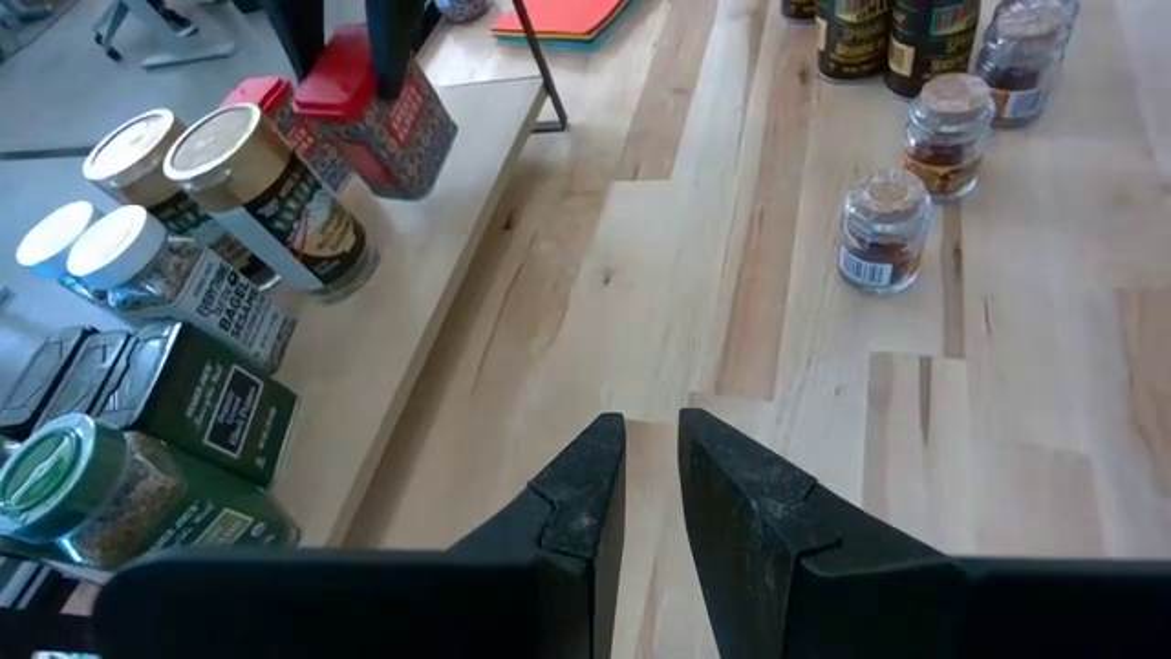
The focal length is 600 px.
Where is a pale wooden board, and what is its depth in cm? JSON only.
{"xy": [363, 337], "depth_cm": 35.3}
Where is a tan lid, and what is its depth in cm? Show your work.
Position in the image: (128, 154)
Endpoints: (92, 180), (174, 119)
Apparent size = √((174 − 92)² + (180 − 119)²) = 102 px
True size ≈ 5.4 cm
Distance = focal length × true size ÷ apparent size = 600 × 5.4 ÷ 102 = 31.8 cm
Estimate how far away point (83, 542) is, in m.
0.216
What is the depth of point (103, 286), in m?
0.285
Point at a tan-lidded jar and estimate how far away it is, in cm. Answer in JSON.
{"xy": [233, 165], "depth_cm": 29.2}
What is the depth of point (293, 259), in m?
0.339
